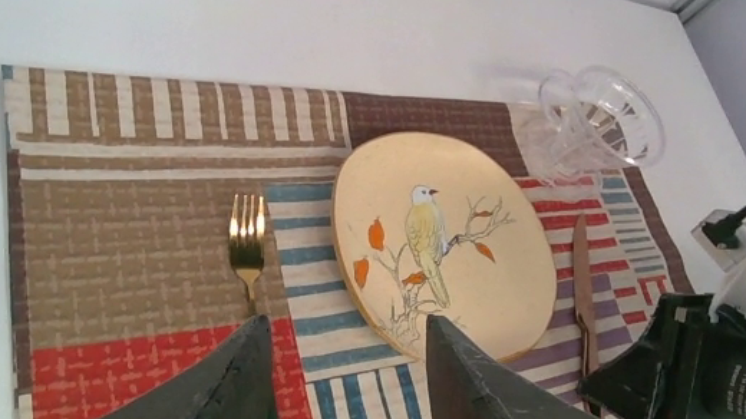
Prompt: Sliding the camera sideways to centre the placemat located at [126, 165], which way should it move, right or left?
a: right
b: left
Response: b

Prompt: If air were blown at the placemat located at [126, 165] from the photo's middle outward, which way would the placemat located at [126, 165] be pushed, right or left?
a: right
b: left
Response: b

